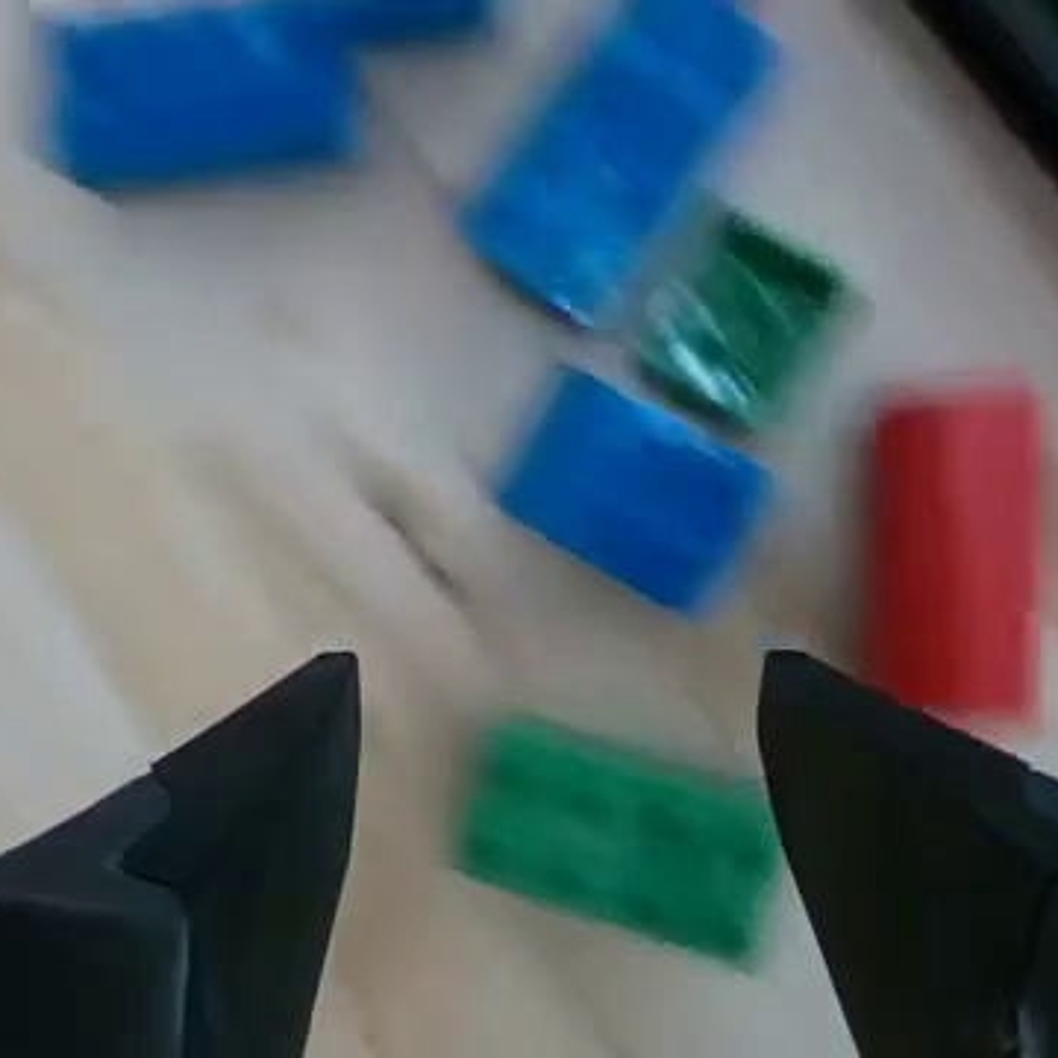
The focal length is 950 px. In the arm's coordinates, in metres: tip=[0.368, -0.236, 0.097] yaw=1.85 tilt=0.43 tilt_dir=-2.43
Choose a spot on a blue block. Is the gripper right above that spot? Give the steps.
Blue block: pixel (639, 495)
Going straight down, the gripper lands at: (600, 630)
Offset right in the image ≈ 0.008 m
Offset up in the image ≈ 0.027 m
Image right, in the arm's axes = (cos(yaw), sin(yaw)) = (cos(1.85), sin(1.85)) = (-0.276, 0.961)
Image up, in the arm's axes = (-sin(yaw), cos(yaw)) = (-0.961, -0.276)
Move = offset right × image right + offset up × image up = 0.008 × (-0.276, 0.961) + 0.027 × (-0.961, -0.276) = (-0.028, 0.000) m
Goal = tip + move = (0.368, -0.236) + (-0.028, 0.000) = (0.340, -0.236) m
Length of the move = √((-0.028)² + 0.000²) = 0.028 m
Lined up (within 0.02 m)? 0.028 ≥ 0.02, so no
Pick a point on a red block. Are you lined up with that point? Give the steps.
Red block: pixel (953, 606)
Going straight down, the gripper lands at: (600, 630)
Offset right in the image ≈ 0.062 m
Offset up in the image ≈ 0.007 m
Image right, in the arm's axes = (cos(yaw), sin(yaw)) = (cos(1.85), sin(1.85)) = (-0.276, 0.961)
Image up, in the arm's axes = (-sin(yaw), cos(yaw)) = (-0.961, -0.276)
Move = offset right × image right + offset up × image up = 0.062 × (-0.276, 0.961) + 0.007 × (-0.961, -0.276) = (-0.024, 0.058) m
Goal = tip + move = (0.368, -0.236) + (-0.024, 0.058) = (0.344, -0.178) m
Length of the move = √((-0.024)² + 0.058²) = 0.063 m
Lined up (within 0.02 m)? 0.063 ≥ 0.02, so no
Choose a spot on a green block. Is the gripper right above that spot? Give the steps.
Green block: pixel (612, 836)
Going straight down, the gripper lands at: (600, 630)
Offset right in the image ≈ 0.003 m
Offset up in the image ≈ -0.038 m
Image right, in the arm's axes = (cos(yaw), sin(yaw)) = (cos(1.85), sin(1.85)) = (-0.276, 0.961)
Image up, in the arm's axes = (-sin(yaw), cos(yaw)) = (-0.961, -0.276)
Move = offset right × image right + offset up × image up = 0.003 × (-0.276, 0.961) + (-0.038) × (-0.961, -0.276) = (0.036, 0.013) m
Goal = tip + move = (0.368, -0.236) + (0.036, 0.013) = (0.404, -0.223) m
Length of the move = √(0.036² + 0.013²) = 0.038 m
Lined up (within 0.02 m)? 0.038 ≥ 0.02, so no
